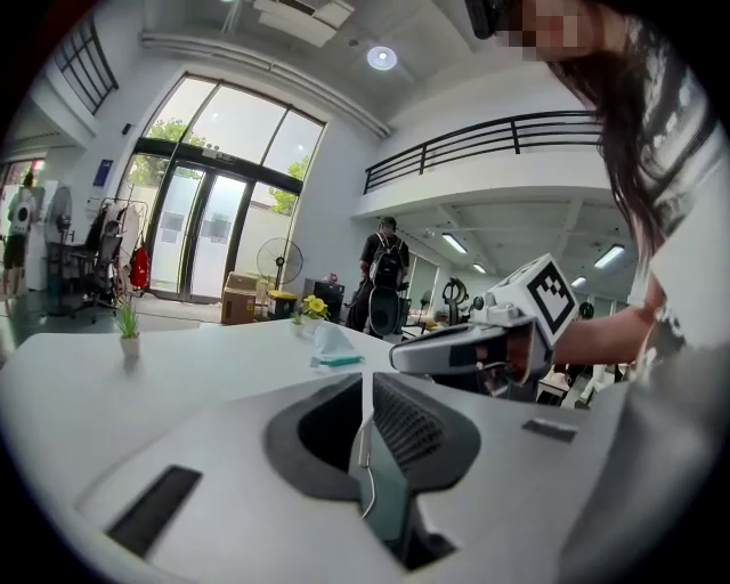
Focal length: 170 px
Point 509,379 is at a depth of 0.13 m.
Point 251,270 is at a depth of 2.85 m.
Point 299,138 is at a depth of 2.76 m.
